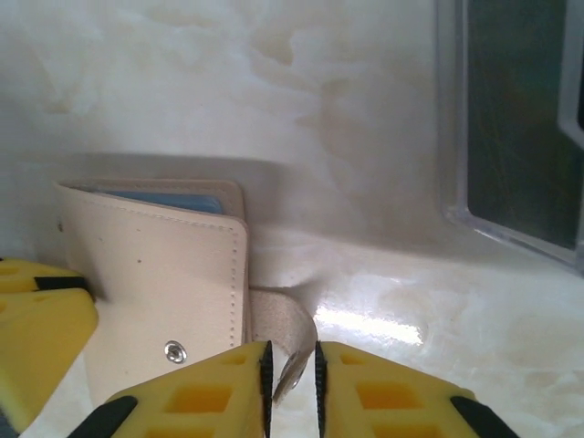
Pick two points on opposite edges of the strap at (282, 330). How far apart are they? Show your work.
True size ≈ 3.7 cm
Edges: (269, 290), (299, 378)
Size in pixels = √((299 − 269)² + (378 − 290)²) = 93 px
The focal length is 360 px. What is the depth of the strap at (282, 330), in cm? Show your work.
Depth = focal length × true size / size in pixels = 360 × 3.7 / 93 = 14.3 cm
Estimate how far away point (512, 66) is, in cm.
8.7
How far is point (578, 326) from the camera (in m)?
0.11
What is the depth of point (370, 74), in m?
0.10
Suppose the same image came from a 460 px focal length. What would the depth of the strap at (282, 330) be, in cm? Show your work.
Depth = focal length × true size / size in pixels = 460 × 3.7 / 93 = 18.3 cm
